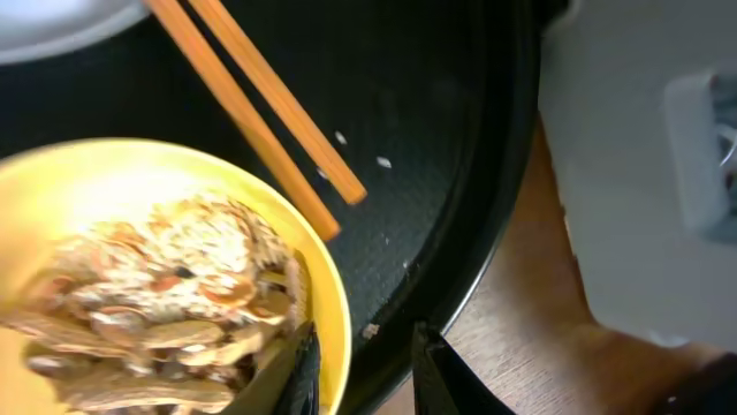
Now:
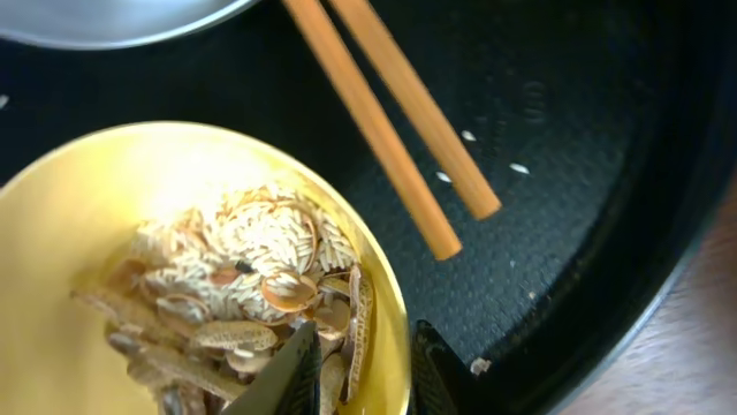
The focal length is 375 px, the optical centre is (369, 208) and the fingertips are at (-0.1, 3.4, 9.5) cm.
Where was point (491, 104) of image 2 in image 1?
[356, 113]
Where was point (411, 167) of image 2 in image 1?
[293, 169]
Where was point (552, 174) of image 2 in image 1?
[409, 165]
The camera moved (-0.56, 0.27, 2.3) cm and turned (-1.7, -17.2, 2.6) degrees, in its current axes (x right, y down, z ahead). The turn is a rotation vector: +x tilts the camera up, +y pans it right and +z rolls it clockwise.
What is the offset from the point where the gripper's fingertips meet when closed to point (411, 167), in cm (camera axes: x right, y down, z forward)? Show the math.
In image 1: (293, 169)
Lens distortion: small
With the camera's turn undone = (293, 169) rotated by (1.7, 17.2, -2.6) degrees = (405, 159)
Disparity in y = 159 - 167 = -8 px, too small to triangulate
Depth ~ 10.3 cm
Right of the camera = (x - centre x) * depth / focal length = (411 - 369) * 10.3 / 375 = 1.2 cm
Down from the camera = (y - centre y) * depth / focal length = (167 - 208) * 10.3 / 375 = -1.1 cm
Offset = (right, down, depth) - fingertips = (1.2, -1.1, 10.3) - (-0.1, 3.4, 9.5) = (1.3, -4.5, 0.8) cm
Is that point where the fingertips would close? no
